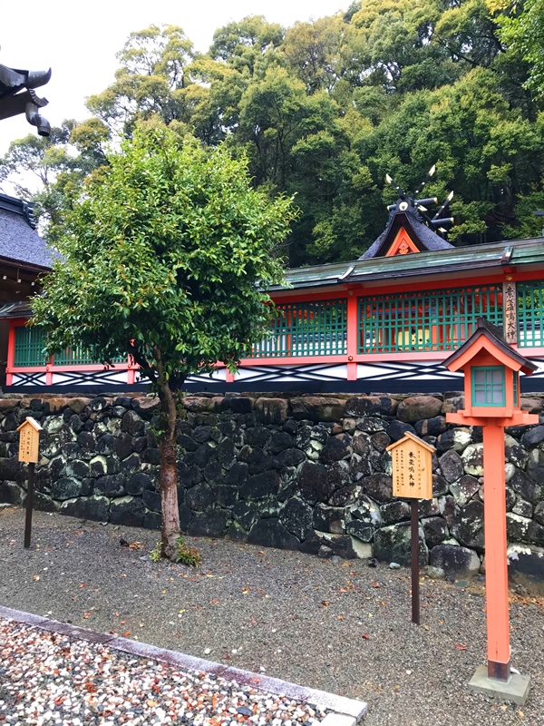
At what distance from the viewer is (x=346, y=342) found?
278 inches

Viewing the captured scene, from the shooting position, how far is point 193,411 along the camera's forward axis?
804 cm

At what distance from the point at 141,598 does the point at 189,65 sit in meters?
31.2

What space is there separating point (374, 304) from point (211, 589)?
4186mm

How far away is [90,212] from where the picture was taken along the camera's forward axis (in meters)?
6.00

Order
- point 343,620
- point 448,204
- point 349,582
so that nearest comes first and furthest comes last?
1. point 343,620
2. point 349,582
3. point 448,204

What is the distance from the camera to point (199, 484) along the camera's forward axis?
307 inches

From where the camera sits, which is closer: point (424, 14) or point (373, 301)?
point (373, 301)

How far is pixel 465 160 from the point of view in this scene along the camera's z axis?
20312 millimetres

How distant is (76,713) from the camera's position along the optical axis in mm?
3338

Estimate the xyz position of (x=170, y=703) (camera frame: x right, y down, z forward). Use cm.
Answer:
(-70, 235, 343)

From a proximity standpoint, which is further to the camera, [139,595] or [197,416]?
[197,416]

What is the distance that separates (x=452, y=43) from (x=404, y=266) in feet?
75.8

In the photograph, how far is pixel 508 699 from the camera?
356 centimetres

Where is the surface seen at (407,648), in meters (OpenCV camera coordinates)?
(1.17, 2.47, 4.30)

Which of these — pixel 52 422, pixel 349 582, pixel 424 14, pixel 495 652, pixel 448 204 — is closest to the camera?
pixel 495 652

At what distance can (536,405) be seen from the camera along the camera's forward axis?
18.8 feet

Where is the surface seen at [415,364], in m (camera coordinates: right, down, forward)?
(1.90, 0.02, 6.56)

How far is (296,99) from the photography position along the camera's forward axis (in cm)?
2352

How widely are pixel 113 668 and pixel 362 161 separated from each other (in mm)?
23261

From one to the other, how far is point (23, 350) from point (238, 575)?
7.25 m

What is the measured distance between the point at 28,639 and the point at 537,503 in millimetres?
5368

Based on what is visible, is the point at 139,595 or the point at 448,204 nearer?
the point at 139,595
